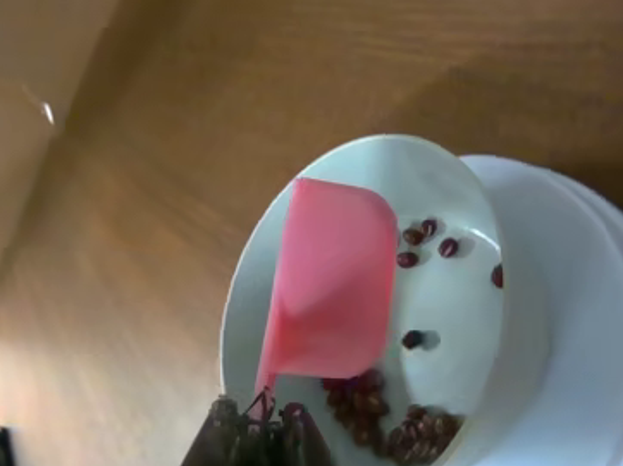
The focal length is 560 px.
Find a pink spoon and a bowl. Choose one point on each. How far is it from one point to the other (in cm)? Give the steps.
Pink spoon: at (327, 288), depth ≈ 11.0 cm
Bowl: at (468, 193), depth ≈ 16.4 cm
Offset in the image plane ≈ 5.2 cm
Depth offset = 16.4 - 11.0 = 5.4 cm
Distance = √(offset in the image plane² + depth offset²) = √(5.2² + 5.4²) = 7.5 cm
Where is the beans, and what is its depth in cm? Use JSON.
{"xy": [370, 418], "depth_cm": 20.5}
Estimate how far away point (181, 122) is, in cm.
53.6
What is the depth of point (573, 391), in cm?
16.1
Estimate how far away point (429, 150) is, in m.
0.170
